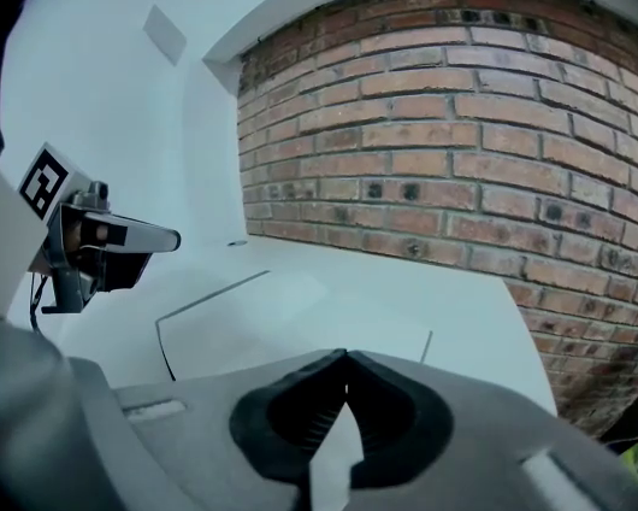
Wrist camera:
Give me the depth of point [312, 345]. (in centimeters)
17.9
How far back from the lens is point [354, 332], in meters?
0.193
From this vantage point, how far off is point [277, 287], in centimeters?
30.2
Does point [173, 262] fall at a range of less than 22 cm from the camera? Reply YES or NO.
NO
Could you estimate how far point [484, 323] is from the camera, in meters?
0.169
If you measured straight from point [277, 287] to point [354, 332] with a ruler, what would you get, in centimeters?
15.7
